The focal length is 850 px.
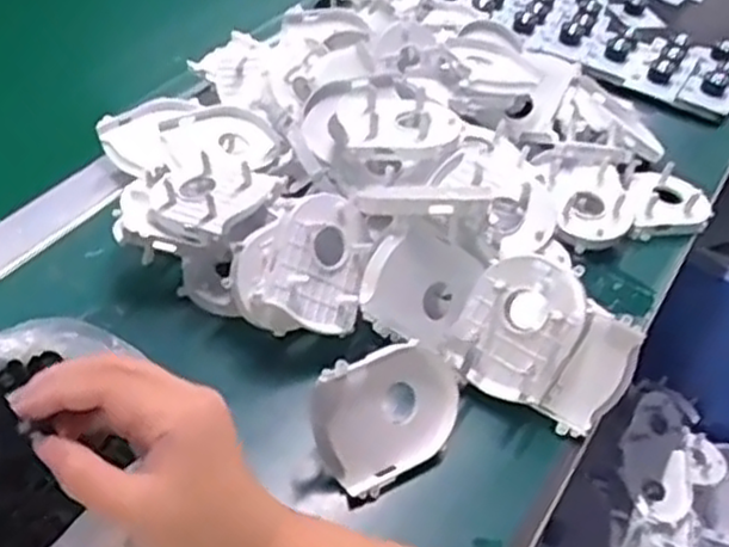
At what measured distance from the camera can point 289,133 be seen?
1.902 feet

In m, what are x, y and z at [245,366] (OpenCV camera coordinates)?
(-0.074, 0.057, 0.510)

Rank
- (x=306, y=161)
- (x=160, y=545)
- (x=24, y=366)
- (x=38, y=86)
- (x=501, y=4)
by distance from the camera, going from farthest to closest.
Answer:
1. (x=38, y=86)
2. (x=501, y=4)
3. (x=306, y=161)
4. (x=24, y=366)
5. (x=160, y=545)

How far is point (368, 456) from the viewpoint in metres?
0.457

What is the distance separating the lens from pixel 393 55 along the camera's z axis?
26.92 inches

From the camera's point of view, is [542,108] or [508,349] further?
[542,108]

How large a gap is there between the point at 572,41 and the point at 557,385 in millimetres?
449

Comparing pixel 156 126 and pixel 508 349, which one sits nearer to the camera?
pixel 508 349

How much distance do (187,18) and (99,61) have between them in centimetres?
13.1

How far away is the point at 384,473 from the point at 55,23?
796 millimetres

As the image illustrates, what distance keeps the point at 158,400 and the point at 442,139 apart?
305 millimetres

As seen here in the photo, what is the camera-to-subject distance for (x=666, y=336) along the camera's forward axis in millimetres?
906

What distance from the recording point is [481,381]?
51.2cm

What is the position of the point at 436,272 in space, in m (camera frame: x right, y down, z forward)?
(0.041, 0.000, 0.528)

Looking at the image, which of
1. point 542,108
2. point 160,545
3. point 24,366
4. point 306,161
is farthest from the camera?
point 542,108

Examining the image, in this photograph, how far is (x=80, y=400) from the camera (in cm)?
33.0

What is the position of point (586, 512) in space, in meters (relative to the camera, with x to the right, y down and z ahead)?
(0.181, 0.200, 0.733)

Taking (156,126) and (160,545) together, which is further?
(156,126)

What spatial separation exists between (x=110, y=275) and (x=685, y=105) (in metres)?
0.535

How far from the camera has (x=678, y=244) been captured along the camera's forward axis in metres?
0.657

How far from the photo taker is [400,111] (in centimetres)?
59.4

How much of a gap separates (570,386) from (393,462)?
0.383 ft

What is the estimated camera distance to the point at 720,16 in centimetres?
100.9
